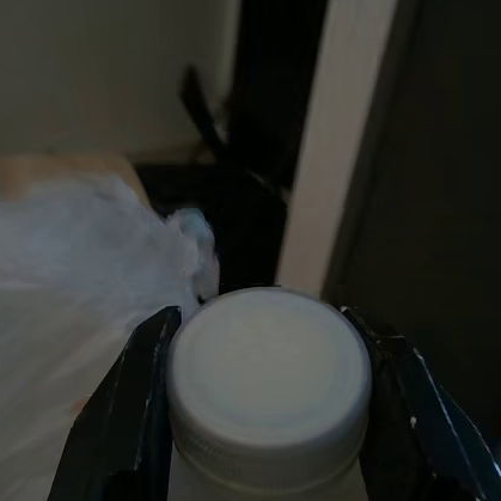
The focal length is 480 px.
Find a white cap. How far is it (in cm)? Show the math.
Position in the image: (269, 379)
Endpoints: (269, 288), (269, 494)
Span in the image = 494 − 288 = 206 px
Actual span ≈ 3.7 cm
Depth = focal length × actual span ÷ span in the image = 480 × 3.7 ÷ 206 = 8.6 cm
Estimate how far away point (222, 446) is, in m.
0.074
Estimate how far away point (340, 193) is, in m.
1.070
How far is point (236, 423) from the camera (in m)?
0.074
